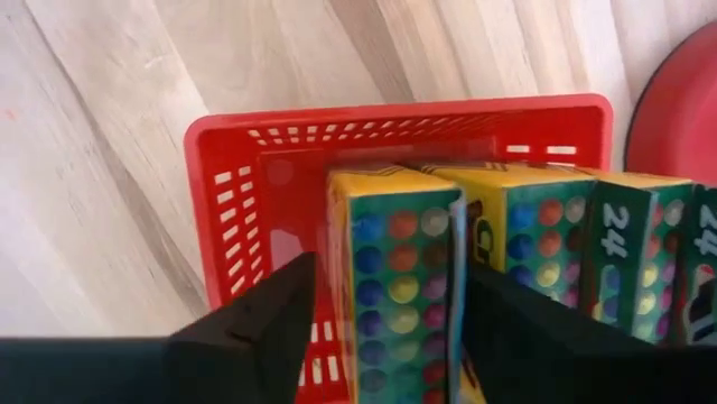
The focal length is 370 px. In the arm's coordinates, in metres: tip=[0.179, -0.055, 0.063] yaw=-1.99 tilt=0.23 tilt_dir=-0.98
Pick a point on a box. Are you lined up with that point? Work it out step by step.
Box: pixel (397, 208)
Going straight down, the gripper lands at: (390, 266)
Gap right in the picture ≈ -0.005 m
Gap up in the picture ≈ 0.023 m
Picture right, in the arm's axes = (cos(yaw), sin(yaw)) = (cos(-1.99), sin(-1.99)) = (-0.407, -0.913)
Picture up, in the arm's axes = (-sin(yaw), cos(yaw)) = (0.913, -0.407)
Move = gap right × picture right + gap up × picture up = -0.005 × (-0.407, -0.913) + 0.023 × (0.913, -0.407) = (0.023, -0.005) m
Goal = tip + move = (0.179, -0.055) + (0.023, -0.005) = (0.202, -0.060) m
Length of the move = √(0.023² + (-0.005)²) = 0.024 m
Lined up (within 0.02 m)? 0.024 ≥ 0.02, so no
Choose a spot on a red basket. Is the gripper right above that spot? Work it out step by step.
Red basket: pixel (262, 153)
Going straight down, the gripper lands at: (390, 266)
Gap right in the picture ≈ -0.045 m
Gap up in the picture ≈ 0.032 m
Picture right, in the arm's axes = (cos(yaw), sin(yaw)) = (cos(-1.99), sin(-1.99)) = (-0.407, -0.913)
Picture up, in the arm's axes = (-sin(yaw), cos(yaw)) = (0.913, -0.407)
Move = gap right × picture right + gap up × picture up = -0.045 × (-0.407, -0.913) + 0.032 × (0.913, -0.407) = (0.048, 0.028) m
Goal = tip + move = (0.179, -0.055) + (0.048, 0.028) = (0.227, -0.027) m
Length of the move = √(0.048² + 0.028²) = 0.056 m
Lined up (within 0.02 m)? 0.056 ≥ 0.02, so no
